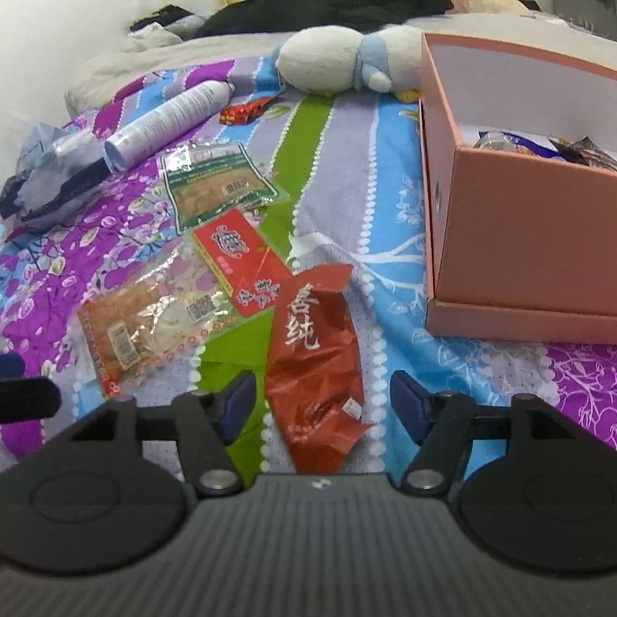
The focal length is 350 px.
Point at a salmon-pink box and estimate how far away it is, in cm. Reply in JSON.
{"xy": [543, 249], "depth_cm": 13.3}
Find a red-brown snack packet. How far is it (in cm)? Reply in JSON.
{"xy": [313, 378], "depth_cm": 13.6}
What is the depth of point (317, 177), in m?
0.319
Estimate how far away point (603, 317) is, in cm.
15.2
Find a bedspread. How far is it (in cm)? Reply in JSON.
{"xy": [345, 155], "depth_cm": 33.6}
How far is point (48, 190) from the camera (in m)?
0.283
